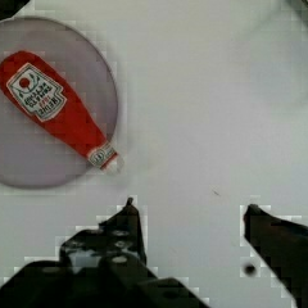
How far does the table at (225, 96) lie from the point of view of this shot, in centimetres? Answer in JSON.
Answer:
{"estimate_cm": 56.7}
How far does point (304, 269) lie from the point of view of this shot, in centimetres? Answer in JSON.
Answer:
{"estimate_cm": 14.1}
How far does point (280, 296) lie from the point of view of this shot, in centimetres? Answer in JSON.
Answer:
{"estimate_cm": 58.1}
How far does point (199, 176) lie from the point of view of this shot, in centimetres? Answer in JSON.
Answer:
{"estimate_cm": 56.4}
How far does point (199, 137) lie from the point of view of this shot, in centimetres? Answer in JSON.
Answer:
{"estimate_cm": 56.2}
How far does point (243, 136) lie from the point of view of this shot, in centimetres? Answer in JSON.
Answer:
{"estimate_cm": 57.2}
